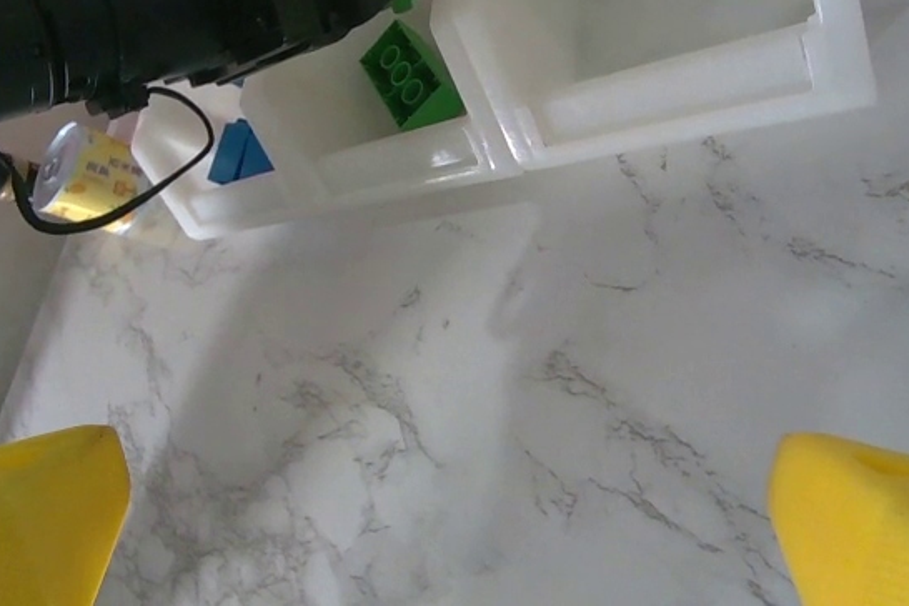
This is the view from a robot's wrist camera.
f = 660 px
- A crop window is centered on the blue lego at (242, 157). To re-center it on the green lego at (408, 72), which way should it slide, left or right?
= right
- If I nudge the blue lego at (242, 157) away from the green lego at (408, 72), which way does it travel in the photo, left or right?
= left
